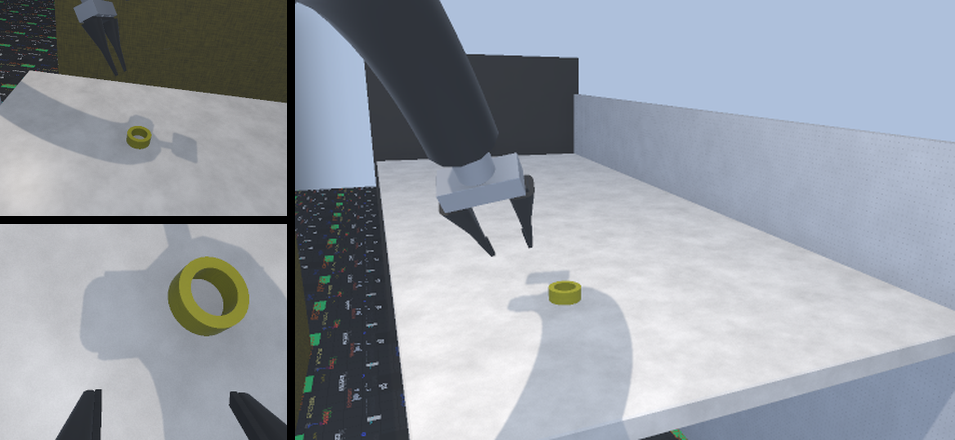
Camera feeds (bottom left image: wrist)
1. Tell me the distance from the viewpoint to the spot at (257, 274). Give it in centimetres. Roughly is fine. Tell me briefly.
Roughly 29cm from the viewpoint.
2. Compute the depth of the spot at (22, 256) in camera coordinates. Give it in centimetres. Roughly is fine. Tell me briefly.
Close to 24cm.
3. Need depth of the spot at (171, 429) from the camera. Give it in centimetres. Roughly is fine. Tell me briefly.
Approximately 24cm.
4. At what distance from the camera does the spot at (145, 366) appear (centimetres)? Roughly is fine. Tell me briefly.
Somewhere near 25cm.
5. how far away is the spot at (21, 400) from the camera in this shot
Give it in centimetres. Roughly is fine. Tell me briefly.
Looks like 22cm.
6. What distance is there between the spot at (152, 325) and the spot at (171, 429) (centimetres)? Roughly is fine. Tell me briefly.
Roughly 6cm.
7. What distance separates the spot at (152, 325) from the camera (centimetres)? Roughly is fine. Tell me briefly.
Close to 26cm.
